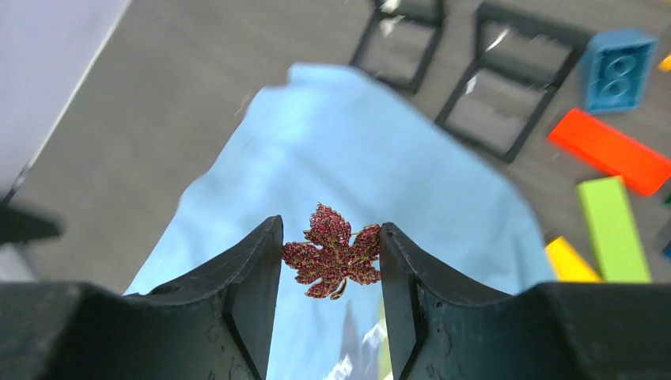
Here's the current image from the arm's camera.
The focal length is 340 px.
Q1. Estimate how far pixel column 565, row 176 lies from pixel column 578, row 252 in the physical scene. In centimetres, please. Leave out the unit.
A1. 5.7

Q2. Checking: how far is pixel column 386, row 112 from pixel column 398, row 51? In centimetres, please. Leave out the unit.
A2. 6.0

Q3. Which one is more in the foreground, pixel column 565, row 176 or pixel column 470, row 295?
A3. pixel column 470, row 295

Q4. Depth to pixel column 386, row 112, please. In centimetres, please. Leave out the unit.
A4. 30.6

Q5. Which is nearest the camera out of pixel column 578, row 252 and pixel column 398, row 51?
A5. pixel column 578, row 252

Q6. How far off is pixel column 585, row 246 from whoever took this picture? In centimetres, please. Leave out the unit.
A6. 24.9

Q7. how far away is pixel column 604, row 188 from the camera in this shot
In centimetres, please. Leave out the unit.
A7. 24.1

